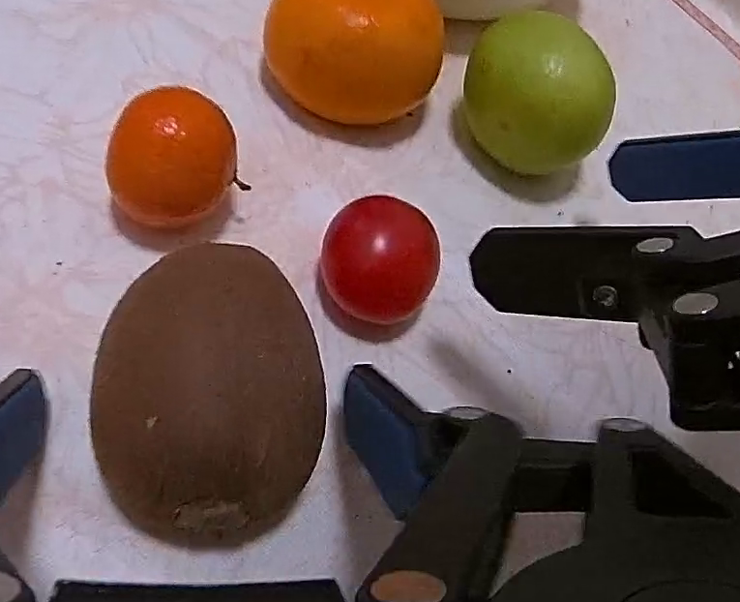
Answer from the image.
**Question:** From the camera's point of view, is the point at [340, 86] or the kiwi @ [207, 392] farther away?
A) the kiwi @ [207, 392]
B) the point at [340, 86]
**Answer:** B

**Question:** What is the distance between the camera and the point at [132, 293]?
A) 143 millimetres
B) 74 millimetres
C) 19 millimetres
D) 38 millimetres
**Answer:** A

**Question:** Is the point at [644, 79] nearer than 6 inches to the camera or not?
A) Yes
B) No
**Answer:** B

